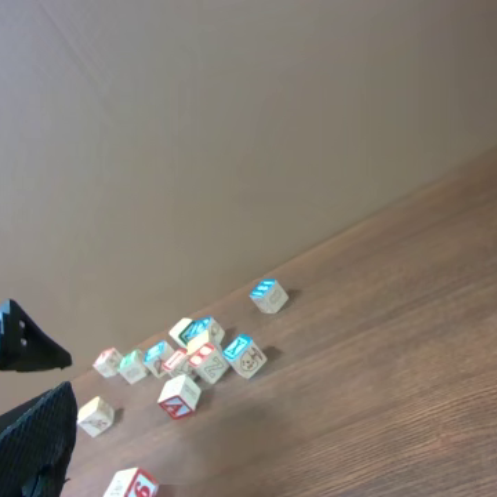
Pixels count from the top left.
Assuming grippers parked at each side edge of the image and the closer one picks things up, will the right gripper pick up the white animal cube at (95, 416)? no
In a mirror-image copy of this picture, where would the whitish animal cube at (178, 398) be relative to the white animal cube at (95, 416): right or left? left
